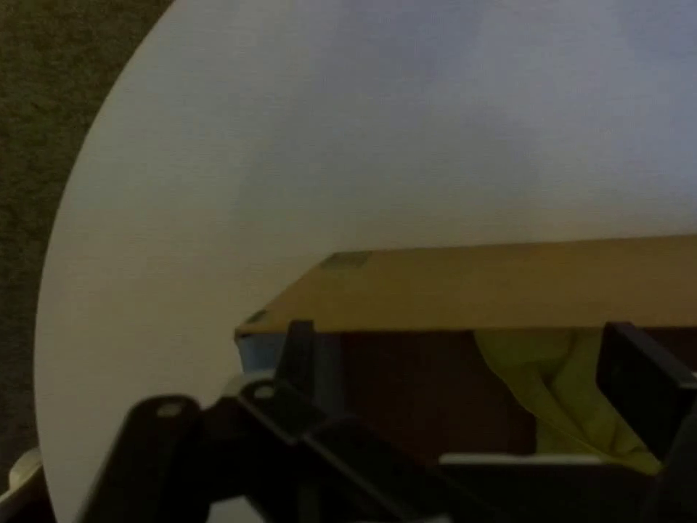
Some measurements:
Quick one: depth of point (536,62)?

Around 0.504 m.

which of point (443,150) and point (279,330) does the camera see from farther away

Point (443,150).

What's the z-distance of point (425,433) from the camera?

Around 0.540 m.

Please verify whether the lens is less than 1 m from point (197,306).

Yes.

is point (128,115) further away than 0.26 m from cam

Yes.

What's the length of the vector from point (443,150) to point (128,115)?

Around 0.351 m.

